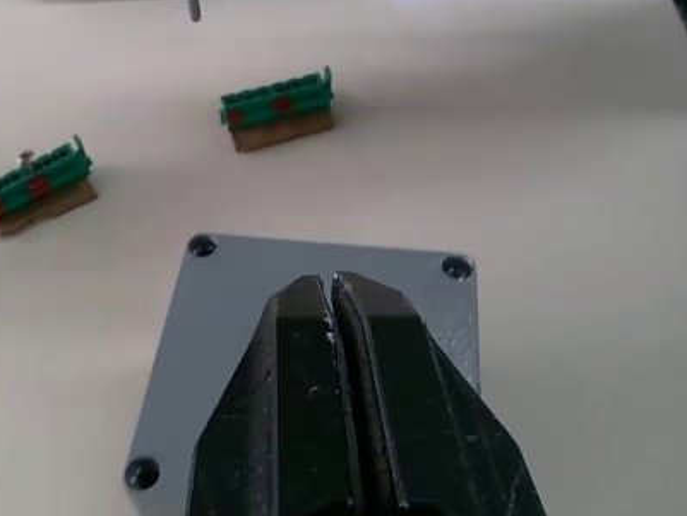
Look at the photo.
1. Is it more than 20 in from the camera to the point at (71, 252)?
No.
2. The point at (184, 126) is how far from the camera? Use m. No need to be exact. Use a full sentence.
Seen from the camera, the point at (184, 126) lies at a depth of 0.29 m.
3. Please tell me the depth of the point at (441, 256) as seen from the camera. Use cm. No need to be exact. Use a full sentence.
In this image, the depth of the point at (441, 256) is roughly 17 cm.
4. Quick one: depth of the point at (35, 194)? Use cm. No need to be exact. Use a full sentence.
The z-distance from the camera to the point at (35, 194) is 25 cm.
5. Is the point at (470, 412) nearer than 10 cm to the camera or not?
Yes.
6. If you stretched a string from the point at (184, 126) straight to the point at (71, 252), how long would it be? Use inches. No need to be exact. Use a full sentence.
The estimated distance from the point at (71, 252) to the point at (184, 126) is 3 in.
